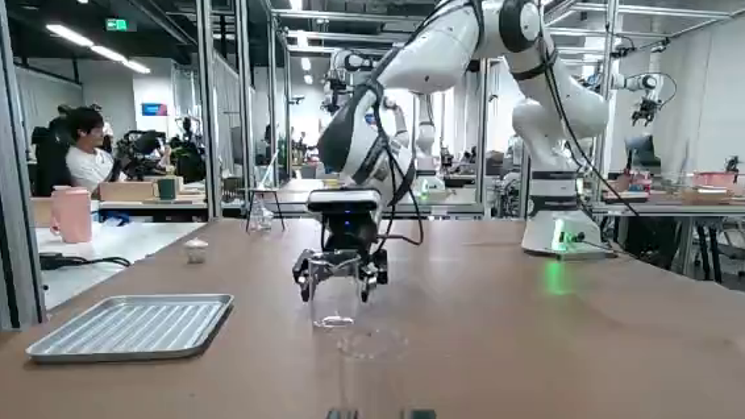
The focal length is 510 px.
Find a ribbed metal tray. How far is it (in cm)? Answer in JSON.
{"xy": [154, 326], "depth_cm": 70.6}
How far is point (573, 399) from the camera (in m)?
0.520
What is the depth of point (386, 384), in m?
0.189
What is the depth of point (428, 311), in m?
0.804
